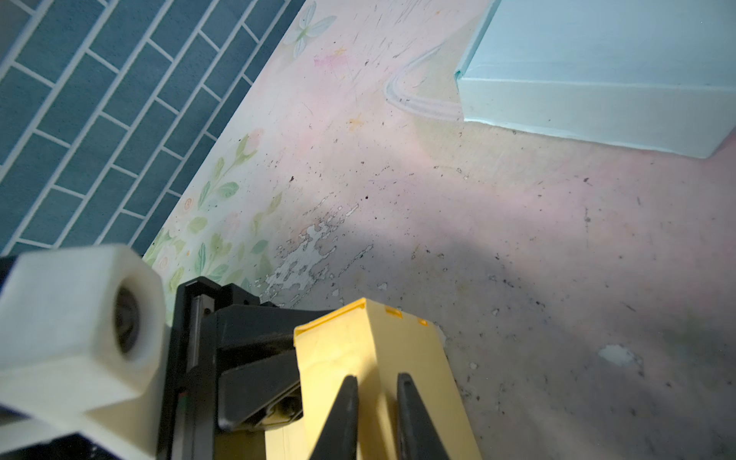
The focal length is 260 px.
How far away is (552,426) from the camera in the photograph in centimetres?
14.3

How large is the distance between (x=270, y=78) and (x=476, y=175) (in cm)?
40.7

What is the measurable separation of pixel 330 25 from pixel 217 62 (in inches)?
8.82

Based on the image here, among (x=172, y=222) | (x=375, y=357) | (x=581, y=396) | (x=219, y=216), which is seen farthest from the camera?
(x=172, y=222)

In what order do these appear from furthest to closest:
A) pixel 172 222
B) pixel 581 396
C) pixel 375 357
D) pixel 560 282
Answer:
pixel 172 222 > pixel 560 282 > pixel 581 396 > pixel 375 357

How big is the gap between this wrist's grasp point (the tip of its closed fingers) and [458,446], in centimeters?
7.1

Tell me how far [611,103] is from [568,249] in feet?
0.272

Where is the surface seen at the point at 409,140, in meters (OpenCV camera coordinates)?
(0.035, -0.092, 0.254)

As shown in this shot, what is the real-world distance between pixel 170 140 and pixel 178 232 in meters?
0.167

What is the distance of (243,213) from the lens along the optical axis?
0.352m

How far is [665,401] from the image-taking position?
0.417ft

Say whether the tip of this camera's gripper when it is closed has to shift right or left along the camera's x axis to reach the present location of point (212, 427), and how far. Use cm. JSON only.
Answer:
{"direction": "left", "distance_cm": 6.4}

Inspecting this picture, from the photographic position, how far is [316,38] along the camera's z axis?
409 millimetres

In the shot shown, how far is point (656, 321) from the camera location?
13.7 centimetres

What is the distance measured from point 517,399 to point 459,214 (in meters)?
0.121

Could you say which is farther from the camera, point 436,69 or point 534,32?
point 436,69

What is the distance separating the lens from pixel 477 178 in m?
0.209

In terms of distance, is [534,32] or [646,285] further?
[534,32]

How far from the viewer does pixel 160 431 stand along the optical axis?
0.355 ft

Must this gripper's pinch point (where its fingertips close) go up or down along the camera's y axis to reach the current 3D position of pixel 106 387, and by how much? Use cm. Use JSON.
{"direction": "up", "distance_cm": 1.7}

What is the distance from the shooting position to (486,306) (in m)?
0.177

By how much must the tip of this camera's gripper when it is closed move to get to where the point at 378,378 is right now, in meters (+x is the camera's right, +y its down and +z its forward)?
(0.002, -0.005, -0.002)

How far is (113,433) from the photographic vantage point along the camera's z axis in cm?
7.9

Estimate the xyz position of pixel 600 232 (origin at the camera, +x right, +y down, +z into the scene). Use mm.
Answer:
(139, -5, 160)

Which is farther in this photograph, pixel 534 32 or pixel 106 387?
pixel 534 32

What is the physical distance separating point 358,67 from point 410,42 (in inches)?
2.79

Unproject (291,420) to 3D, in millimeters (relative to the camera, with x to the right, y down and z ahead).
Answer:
(-47, 94, 145)
